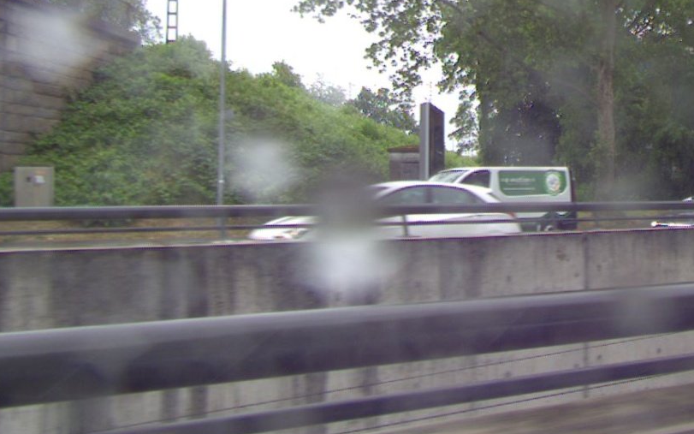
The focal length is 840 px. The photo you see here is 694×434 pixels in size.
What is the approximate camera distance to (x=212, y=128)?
85.1 feet

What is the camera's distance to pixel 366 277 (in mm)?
10576

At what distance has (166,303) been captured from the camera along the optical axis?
964cm

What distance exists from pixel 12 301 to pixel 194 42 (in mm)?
24227

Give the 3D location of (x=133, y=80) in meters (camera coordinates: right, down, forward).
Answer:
(-6.79, -4.27, 28.04)

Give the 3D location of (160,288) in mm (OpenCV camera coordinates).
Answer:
(-1986, 738, 9577)

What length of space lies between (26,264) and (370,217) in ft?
13.4

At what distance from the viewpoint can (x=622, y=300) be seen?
12.2 meters

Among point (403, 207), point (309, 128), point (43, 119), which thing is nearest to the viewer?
point (403, 207)

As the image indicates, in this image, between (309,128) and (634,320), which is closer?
(634,320)

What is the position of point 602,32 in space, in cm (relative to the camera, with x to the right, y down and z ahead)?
(897, -623, 2847)

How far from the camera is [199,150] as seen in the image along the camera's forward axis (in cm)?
2485

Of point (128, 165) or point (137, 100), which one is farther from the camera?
point (137, 100)

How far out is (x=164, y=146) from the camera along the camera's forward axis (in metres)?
24.9

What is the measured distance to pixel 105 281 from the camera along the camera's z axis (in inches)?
370

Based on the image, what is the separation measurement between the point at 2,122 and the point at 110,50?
6.37m

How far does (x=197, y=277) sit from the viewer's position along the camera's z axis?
32.1ft

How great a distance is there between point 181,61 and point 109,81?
3.06 metres

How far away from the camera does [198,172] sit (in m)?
24.6

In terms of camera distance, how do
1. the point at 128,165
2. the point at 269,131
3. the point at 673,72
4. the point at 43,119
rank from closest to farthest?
the point at 128,165 < the point at 43,119 < the point at 269,131 < the point at 673,72

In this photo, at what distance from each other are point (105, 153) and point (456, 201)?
15.3 metres

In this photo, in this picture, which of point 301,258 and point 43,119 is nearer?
point 301,258

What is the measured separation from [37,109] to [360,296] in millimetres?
17664
